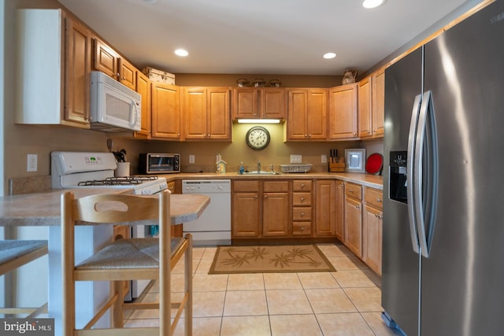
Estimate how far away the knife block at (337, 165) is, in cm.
362.5
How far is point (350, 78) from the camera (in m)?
3.320
